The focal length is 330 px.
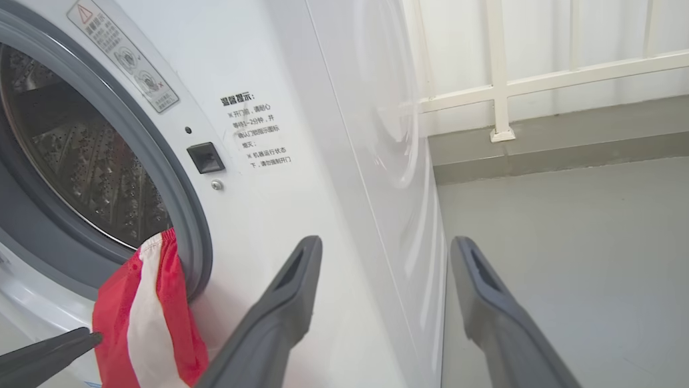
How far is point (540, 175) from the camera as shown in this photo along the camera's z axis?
0.903m

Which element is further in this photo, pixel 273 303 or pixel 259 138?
pixel 259 138

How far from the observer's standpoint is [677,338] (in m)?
0.433

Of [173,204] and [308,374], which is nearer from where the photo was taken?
[173,204]

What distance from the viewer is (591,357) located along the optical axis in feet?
1.504

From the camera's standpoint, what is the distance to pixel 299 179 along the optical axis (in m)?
0.214

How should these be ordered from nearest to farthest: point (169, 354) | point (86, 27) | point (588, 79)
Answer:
point (86, 27)
point (169, 354)
point (588, 79)

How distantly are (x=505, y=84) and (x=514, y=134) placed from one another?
0.557 ft

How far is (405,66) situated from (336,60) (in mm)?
269

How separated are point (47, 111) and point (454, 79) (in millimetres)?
909

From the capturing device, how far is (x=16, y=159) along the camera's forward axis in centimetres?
42.9

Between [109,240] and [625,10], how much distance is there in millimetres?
1206

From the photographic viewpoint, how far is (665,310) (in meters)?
0.477

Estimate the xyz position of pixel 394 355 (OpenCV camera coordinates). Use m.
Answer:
(0.046, 0.147, 0.295)

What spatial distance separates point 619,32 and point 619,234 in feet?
1.791

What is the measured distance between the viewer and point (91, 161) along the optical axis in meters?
0.574

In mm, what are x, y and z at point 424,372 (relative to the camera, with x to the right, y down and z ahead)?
(100, 221, 397)

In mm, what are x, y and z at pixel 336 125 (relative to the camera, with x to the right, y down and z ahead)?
(-5, -47, 227)

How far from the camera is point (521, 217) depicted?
789 mm

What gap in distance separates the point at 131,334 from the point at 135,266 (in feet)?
0.210

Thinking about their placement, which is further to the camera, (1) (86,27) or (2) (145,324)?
(2) (145,324)

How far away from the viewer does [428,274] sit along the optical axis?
1.612ft

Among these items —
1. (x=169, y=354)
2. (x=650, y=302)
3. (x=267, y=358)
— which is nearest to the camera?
(x=267, y=358)
